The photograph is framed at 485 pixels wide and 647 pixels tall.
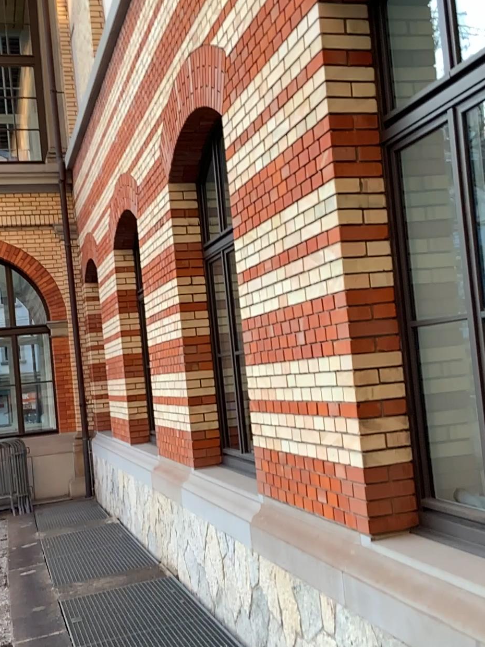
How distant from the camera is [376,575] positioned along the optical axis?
3.34 meters

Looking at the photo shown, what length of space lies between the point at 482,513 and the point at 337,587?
32.5 inches

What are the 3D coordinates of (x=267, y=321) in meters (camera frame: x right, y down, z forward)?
(0.14, -0.01, 4.56)

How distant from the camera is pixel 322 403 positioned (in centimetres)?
390

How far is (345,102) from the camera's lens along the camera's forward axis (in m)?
3.68

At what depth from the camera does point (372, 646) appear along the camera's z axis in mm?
3337

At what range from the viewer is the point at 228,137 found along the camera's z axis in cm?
494

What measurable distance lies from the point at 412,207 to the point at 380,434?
3.46 ft

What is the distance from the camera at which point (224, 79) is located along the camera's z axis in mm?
4831

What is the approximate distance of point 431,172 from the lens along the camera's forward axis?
3758 mm

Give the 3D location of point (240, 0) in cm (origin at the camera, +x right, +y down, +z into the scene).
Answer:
(-1, -177, 455)

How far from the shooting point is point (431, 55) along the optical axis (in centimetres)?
360

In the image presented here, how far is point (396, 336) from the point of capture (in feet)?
12.0

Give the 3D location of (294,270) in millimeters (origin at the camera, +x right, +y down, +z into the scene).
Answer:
(262, -266, 4165)
